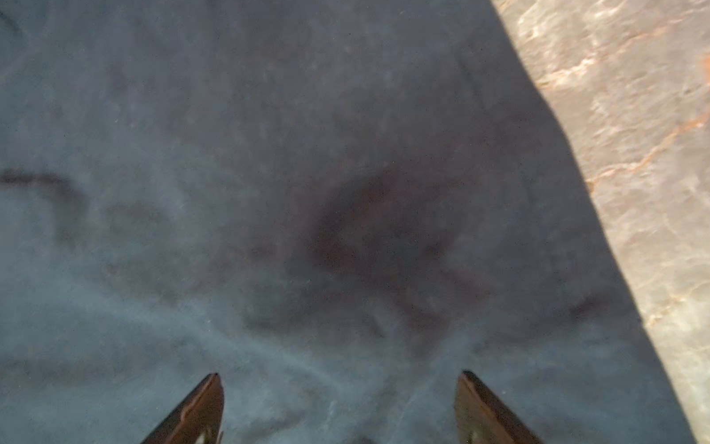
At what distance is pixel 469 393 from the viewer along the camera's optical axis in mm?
87

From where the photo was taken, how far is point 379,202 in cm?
14.5

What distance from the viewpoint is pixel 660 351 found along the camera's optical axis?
14.0cm

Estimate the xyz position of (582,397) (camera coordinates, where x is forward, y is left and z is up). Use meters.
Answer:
(0.142, -0.102, -0.074)

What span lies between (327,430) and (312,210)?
0.101m

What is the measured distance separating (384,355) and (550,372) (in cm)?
7.5

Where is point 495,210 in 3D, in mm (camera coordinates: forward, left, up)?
(143, -64, 5)

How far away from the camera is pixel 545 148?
0.465 feet

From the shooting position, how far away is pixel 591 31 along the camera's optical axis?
141 mm

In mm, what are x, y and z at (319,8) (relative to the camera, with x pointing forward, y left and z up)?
(145, 18, 98)

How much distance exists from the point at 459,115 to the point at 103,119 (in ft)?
0.599

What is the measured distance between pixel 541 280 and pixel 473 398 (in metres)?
0.081

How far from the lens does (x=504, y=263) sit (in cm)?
14.3

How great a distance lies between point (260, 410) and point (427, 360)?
0.087 meters

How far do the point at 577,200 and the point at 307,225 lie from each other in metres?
0.124

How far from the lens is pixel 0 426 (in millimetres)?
152

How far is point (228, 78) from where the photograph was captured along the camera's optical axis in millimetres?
147

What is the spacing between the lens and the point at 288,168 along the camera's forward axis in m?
0.146
